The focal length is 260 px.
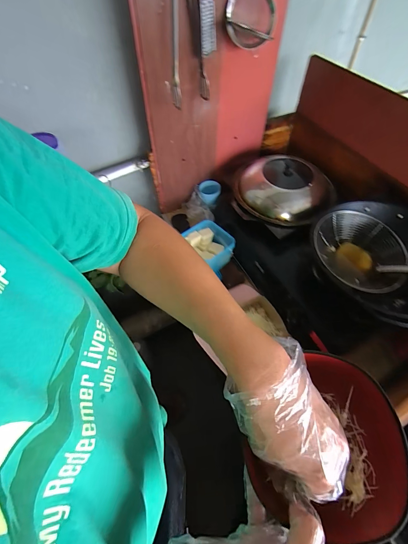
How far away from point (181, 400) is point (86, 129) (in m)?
1.259

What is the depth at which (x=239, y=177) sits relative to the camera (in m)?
0.889

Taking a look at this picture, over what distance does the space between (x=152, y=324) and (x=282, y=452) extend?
1.184 meters

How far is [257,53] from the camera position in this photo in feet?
1.974

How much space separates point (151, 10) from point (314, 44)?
2.153ft

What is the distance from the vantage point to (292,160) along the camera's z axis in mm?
815

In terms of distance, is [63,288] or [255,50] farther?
[255,50]

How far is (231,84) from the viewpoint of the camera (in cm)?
67.1

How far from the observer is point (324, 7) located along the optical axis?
2.483 ft

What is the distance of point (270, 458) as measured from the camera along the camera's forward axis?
0.254 meters

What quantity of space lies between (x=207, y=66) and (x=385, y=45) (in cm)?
97.0

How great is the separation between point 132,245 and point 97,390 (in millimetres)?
151

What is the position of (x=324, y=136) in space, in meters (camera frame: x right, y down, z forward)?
(0.406, -0.458, 0.810)

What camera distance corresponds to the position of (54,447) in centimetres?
23.1

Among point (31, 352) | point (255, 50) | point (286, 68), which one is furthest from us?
point (286, 68)

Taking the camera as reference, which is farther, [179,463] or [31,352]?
[179,463]

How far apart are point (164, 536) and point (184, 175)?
856mm

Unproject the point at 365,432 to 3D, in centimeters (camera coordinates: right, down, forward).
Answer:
(18.5, 17.9, 31.5)

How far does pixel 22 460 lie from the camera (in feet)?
0.713

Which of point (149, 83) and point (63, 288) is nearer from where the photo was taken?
point (63, 288)

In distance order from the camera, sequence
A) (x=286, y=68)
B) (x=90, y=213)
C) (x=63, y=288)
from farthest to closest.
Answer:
1. (x=286, y=68)
2. (x=90, y=213)
3. (x=63, y=288)

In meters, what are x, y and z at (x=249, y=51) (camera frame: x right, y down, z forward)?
(0.117, -0.562, 0.598)

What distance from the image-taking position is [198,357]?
140.7 cm
